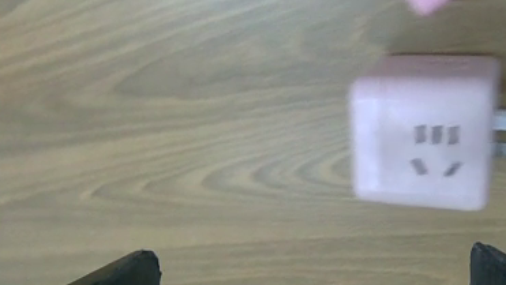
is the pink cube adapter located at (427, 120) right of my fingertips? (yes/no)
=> Yes
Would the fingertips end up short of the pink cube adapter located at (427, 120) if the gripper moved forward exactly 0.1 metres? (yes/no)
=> No
